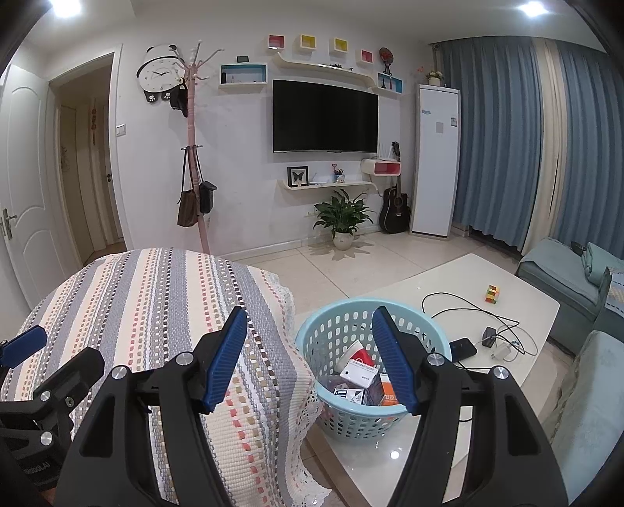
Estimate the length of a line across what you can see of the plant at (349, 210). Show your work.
Physical size ≈ 45.4 cm
Edges: (318, 219), (367, 206)
Apparent size = √((367 - 318)² + (219 - 206)²) = 51 px
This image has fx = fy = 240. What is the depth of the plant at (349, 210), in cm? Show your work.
Depth = focal length · physical size / apparent size = 240 · 45.4 / 51 = 213.6 cm
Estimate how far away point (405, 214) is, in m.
2.636
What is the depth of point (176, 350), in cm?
25.7
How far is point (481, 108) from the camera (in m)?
1.839
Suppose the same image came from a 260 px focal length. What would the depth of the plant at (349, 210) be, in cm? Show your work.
Depth = focal length · physical size / apparent size = 260 · 45.4 / 51 = 231.5 cm
